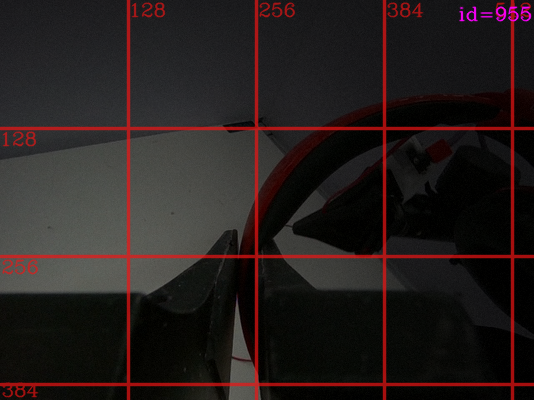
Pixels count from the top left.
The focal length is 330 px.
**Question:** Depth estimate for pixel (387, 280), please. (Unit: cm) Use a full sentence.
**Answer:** The camera sees pixel (387, 280) at a depth of 75.8 cm.

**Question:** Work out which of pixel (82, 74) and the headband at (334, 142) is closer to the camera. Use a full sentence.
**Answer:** Of pixel (82, 74) and the headband at (334, 142), the shallower in depth is the headband at (334, 142).

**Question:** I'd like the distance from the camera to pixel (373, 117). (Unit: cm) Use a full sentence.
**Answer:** Pixel (373, 117) sits 12.0 cm from the camera.

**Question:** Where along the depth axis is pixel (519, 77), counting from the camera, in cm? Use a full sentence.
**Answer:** The camera is separated from pixel (519, 77) by 57.3 cm.

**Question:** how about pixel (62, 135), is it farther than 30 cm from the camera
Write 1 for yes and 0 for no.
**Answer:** 1

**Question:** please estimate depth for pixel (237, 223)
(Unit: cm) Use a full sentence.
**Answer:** Seen from the camera, pixel (237, 223) lies at a depth of 69.3 cm.

